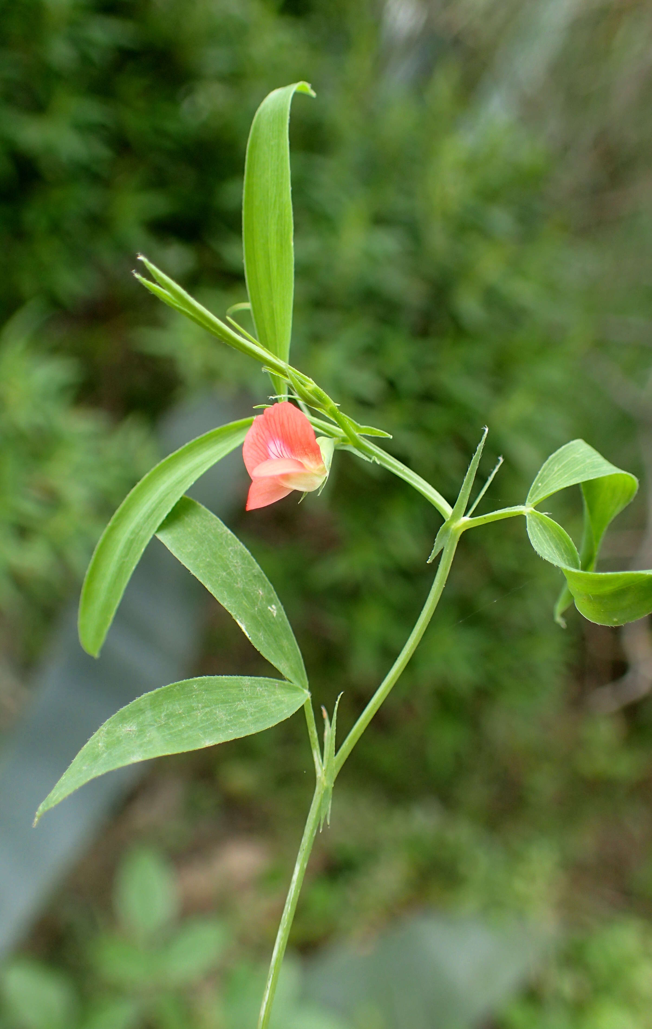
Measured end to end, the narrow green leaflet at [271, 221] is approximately 4.4 centimetres.
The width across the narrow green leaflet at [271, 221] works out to 0.7 centimetres.
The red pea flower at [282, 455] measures 1.2 centimetres across.
